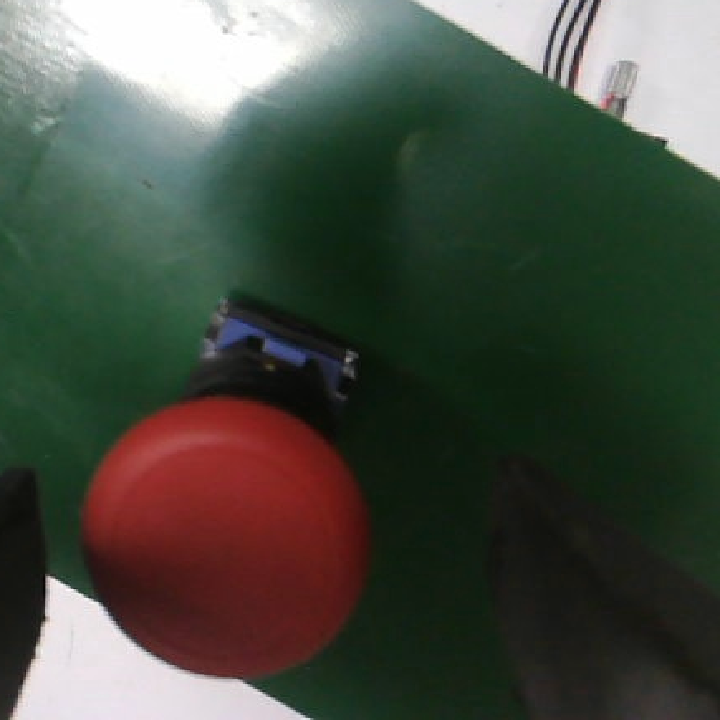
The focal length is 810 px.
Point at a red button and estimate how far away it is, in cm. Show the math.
Pixel: (227, 520)
Opposite edges: (107, 457), (346, 617)
Apparent span = sqrt((346 - 107)**2 + (617 - 457)**2) = 288 px
Real span ~ 3.8 cm
Depth = focal length * real span / apparent span = 810 * 3.8 / 288 = 10.7 cm
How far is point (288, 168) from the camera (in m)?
0.170
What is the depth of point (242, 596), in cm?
10.5
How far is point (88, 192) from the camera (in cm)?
17.4
